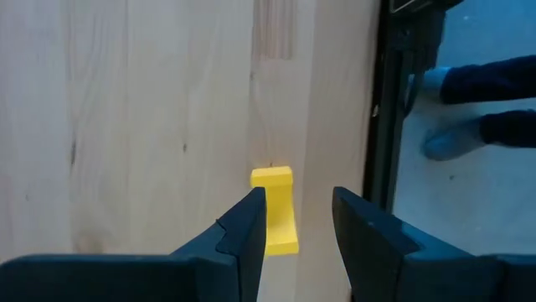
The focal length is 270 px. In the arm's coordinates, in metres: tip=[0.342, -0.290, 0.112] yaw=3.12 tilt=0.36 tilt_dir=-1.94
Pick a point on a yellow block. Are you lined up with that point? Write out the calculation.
Yellow block: at (276, 189)
Spot straight below the gripper: (269, 178)
Offset right in the image ≈ 0.006 m
Offset up in the image ≈ -0.010 m
Image right, in the arm's axes = (cos(yaw), sin(yaw)) = (cos(3.12), sin(3.12)) = (-1.000, 0.022)
Image up, in the arm's axes = (-sin(yaw), cos(yaw)) = (-0.022, -1.000)
Move = offset right × image right + offset up × image up = 0.006 × (-1.000, 0.022) + (-0.010) × (-0.022, -1.000) = (-0.006, 0.010) m
Goal = tip + move = (0.342, -0.290) + (-0.006, 0.010) = (0.336, -0.280) m
Distance to move = √((-0.006)² + 0.010²) = 0.012 m
Lined up (within 0.02 m)? 0.012 < 0.02, so yes
